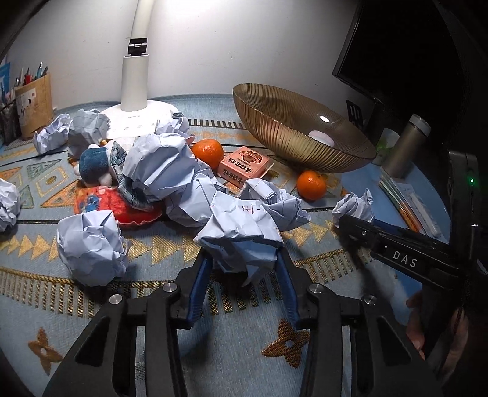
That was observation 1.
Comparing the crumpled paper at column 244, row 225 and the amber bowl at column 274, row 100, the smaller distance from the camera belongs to the crumpled paper.
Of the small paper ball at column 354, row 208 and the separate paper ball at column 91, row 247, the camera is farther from the small paper ball.
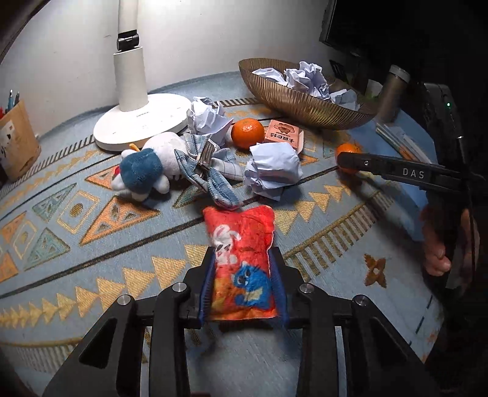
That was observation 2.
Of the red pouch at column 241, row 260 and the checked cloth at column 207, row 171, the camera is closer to the red pouch.
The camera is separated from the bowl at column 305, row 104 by 20.6 cm.
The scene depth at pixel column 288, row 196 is 18.3 cm.
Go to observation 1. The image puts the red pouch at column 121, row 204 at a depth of 13.1 cm.
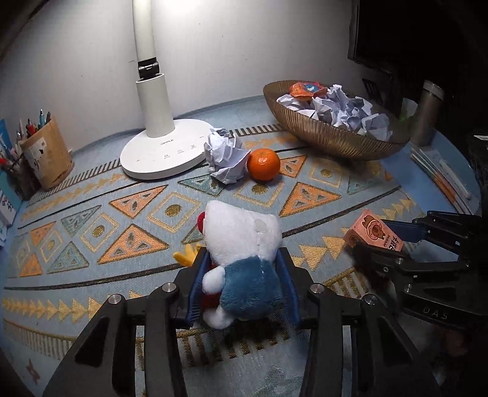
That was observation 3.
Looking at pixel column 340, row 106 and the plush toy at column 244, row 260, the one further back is pixel column 340, row 106.
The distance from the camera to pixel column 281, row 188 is 21.4 cm.
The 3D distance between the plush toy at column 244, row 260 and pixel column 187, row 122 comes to 28.8 cm.
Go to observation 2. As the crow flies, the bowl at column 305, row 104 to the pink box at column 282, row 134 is 5.3 cm.
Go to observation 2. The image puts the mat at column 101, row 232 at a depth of 13.1 cm.
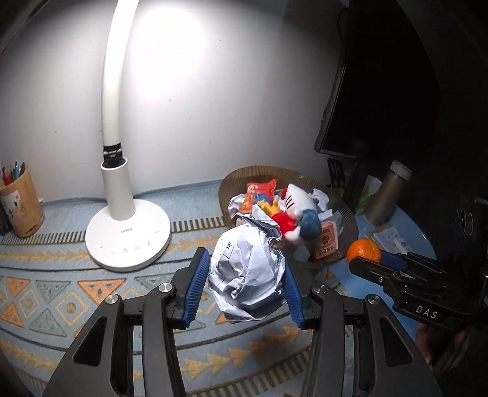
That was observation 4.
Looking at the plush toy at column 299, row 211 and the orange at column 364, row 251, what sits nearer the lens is the orange.
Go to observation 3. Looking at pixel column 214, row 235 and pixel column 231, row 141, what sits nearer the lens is pixel column 214, row 235.
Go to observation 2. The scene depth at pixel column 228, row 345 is 9.8 cm.
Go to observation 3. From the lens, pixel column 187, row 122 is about 30.1 cm away.
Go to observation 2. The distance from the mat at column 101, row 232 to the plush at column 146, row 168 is 7.3 cm.
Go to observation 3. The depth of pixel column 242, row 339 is 11.2 cm.
